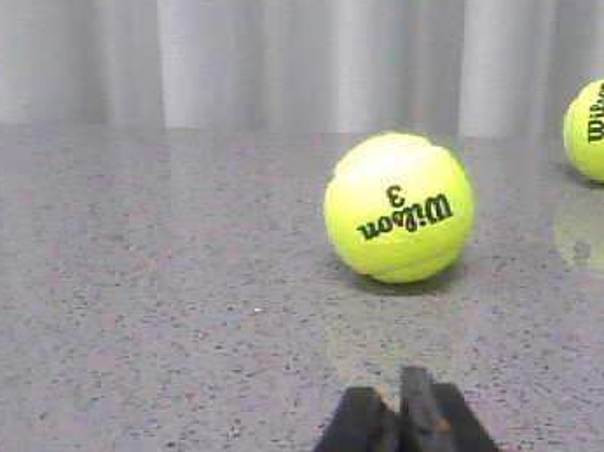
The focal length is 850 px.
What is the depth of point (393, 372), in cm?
32.0
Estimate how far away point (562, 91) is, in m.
0.673
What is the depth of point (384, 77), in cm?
65.8
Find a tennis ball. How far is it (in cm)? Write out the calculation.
Location: (400, 208)
Edge pixels: (325, 207), (473, 207)
Span in the image = 473 − 325 = 148 px
Actual span ≈ 6.6 cm
Depth = focal length × actual span ÷ span in the image = 850 × 6.6 ÷ 148 = 37.9 cm
